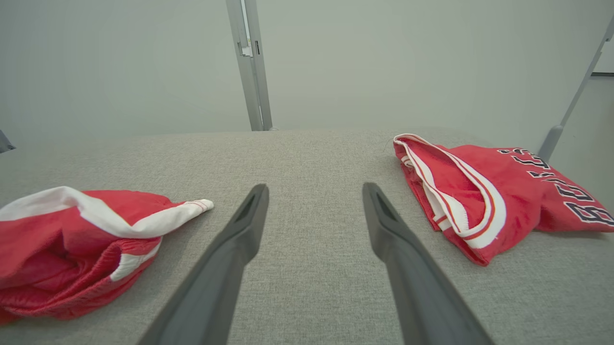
**Quick one: depth of pixel (95,332)?**
Approximately 163 millimeters.

**Which is the far one, pixel (248,26) or the lettered garment seen at (479,191)?**
I'd go with pixel (248,26).

**the depth at pixel (319,290)?**
Roughly 189 millimeters.

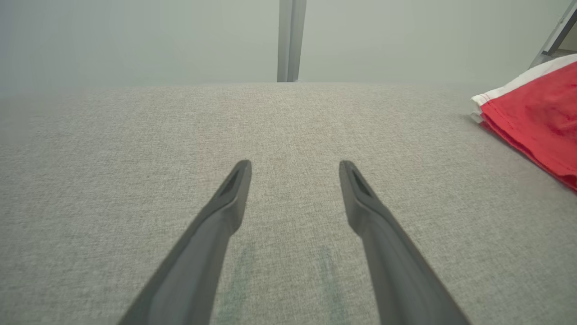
**Quick one: depth of pixel (56,75)?**
Approximately 479 millimeters.

**Which is the far one, pixel (338,94) or the grey metal post seen at (291,41)?**
I'd go with the grey metal post seen at (291,41).

**the depth at pixel (436,169)?**
Roughly 201 millimeters.

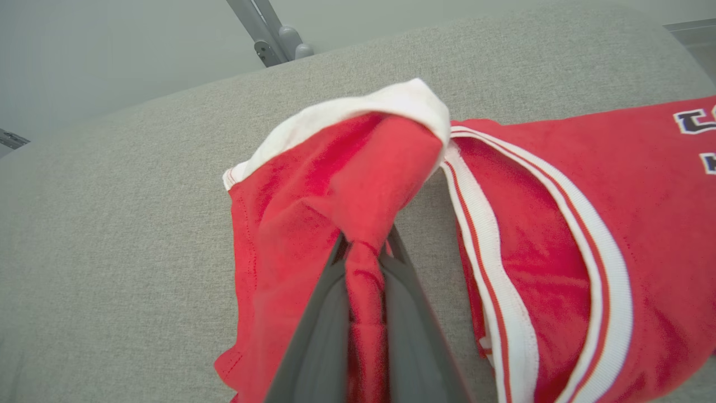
**Quick one: depth of pixel (153,349)?**
Approximately 184 millimeters.

**Which is the far one, pixel (286,54) or pixel (100,375)?**
I'd go with pixel (286,54).

**the depth at pixel (56,351)?**
Roughly 225 millimeters.

